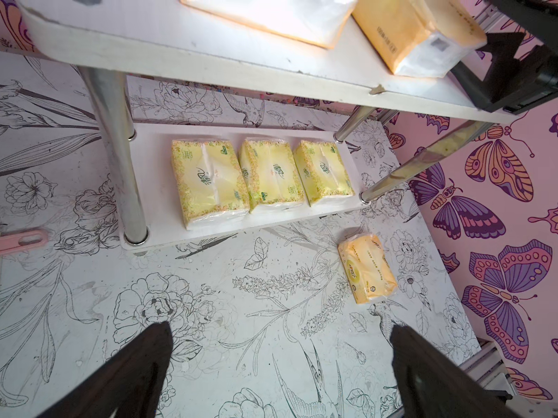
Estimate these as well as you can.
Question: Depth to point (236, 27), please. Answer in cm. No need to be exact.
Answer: 12 centimeters

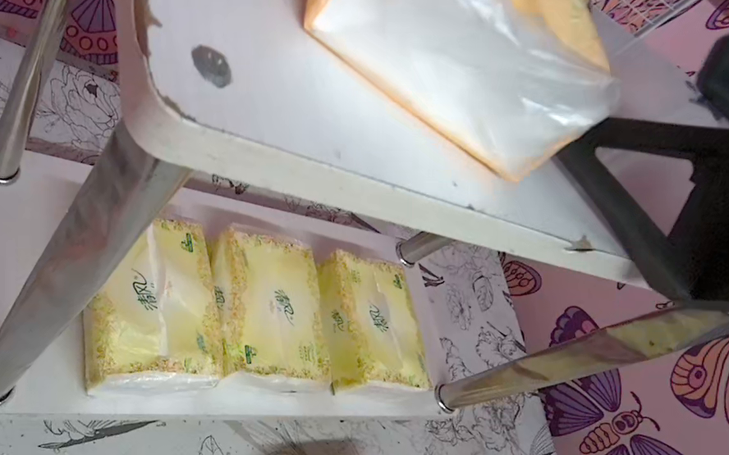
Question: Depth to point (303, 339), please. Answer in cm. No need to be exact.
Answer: 46 centimeters

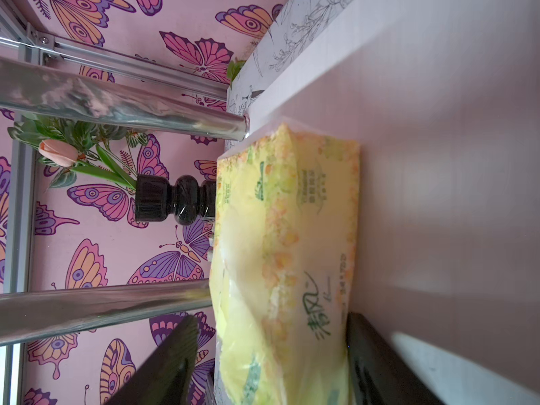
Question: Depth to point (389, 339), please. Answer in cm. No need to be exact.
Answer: 9 centimeters

